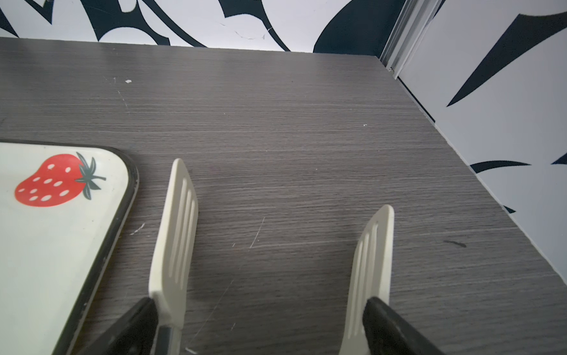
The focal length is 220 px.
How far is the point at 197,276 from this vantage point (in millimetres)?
143

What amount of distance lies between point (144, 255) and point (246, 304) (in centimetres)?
7.9

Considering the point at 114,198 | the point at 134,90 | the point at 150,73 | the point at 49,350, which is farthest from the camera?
the point at 150,73

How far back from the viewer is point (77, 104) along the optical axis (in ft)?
0.745

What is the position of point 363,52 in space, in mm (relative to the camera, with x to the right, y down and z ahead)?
(154, -228, 450)

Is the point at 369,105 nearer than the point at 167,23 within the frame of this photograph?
Yes

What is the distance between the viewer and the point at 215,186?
19.0cm

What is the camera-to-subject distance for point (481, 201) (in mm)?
235

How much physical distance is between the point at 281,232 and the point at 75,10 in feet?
1.510

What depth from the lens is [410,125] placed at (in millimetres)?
300

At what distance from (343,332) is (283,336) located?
0.126 feet

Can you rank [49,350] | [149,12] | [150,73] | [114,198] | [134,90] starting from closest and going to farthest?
[49,350]
[114,198]
[134,90]
[150,73]
[149,12]

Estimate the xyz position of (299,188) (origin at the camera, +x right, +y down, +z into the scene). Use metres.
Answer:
(0.014, 0.010, 0.205)

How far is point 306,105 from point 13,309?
0.309m

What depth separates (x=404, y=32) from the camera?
417 mm

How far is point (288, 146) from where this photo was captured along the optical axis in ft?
0.782

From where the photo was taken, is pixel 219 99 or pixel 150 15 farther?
pixel 150 15

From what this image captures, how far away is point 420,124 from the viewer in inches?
11.99

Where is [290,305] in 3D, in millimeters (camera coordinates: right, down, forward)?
(4, 80, 143)

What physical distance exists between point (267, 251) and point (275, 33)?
14.79 inches

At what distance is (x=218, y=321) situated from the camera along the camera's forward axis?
0.426ft

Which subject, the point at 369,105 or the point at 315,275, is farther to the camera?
the point at 369,105

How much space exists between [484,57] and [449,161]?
156 mm
